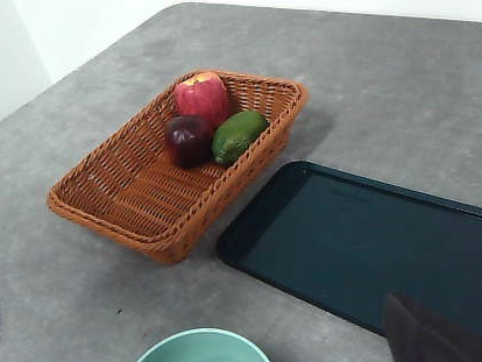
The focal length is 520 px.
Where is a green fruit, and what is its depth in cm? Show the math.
Location: (238, 135)
Endpoints: (213, 158), (259, 111)
Apparent size = sqrt((259 - 213)**2 + (158 - 111)**2) = 66 px
Physical size ~ 7.6 cm
Depth = focal length * physical size / apparent size = 520 * 7.6 / 66 = 59.9 cm
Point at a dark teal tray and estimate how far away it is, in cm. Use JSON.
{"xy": [391, 243], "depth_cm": 49.1}
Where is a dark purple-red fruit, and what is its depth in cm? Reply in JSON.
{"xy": [189, 137], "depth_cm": 60.7}
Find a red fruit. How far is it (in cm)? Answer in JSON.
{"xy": [203, 92], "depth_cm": 64.9}
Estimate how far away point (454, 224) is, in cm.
49.0
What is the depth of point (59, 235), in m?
0.63
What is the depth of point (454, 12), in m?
0.77
